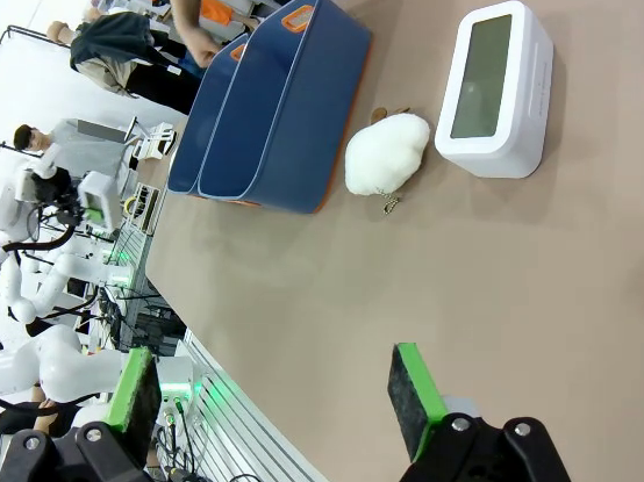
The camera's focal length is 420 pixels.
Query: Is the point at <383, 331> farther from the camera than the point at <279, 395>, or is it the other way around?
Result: It would be the point at <279, 395>.
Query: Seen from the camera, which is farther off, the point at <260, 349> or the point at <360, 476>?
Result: I think the point at <260, 349>.
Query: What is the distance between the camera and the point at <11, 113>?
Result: Roughly 106.7 in.
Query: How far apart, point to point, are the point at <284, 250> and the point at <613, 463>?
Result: 17.3 in or so.
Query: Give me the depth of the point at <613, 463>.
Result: The point at <613, 463> sits about 7.1 in away.
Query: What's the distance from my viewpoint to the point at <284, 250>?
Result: Approximately 21.3 in.
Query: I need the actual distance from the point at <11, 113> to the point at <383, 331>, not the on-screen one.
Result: I get 146.1 in.
